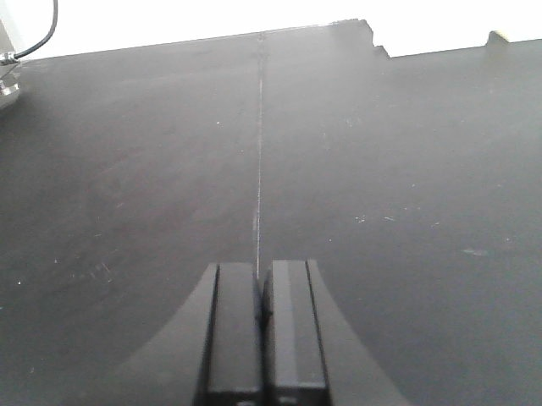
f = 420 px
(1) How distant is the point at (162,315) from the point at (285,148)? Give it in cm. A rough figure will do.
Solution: 21 cm or so.
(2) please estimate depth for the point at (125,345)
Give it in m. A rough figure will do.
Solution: The depth is 0.26 m.
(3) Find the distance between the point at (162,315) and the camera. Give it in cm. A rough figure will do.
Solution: About 27 cm.
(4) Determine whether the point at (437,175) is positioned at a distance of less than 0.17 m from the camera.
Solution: No.
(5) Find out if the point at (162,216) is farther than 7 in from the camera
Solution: Yes.
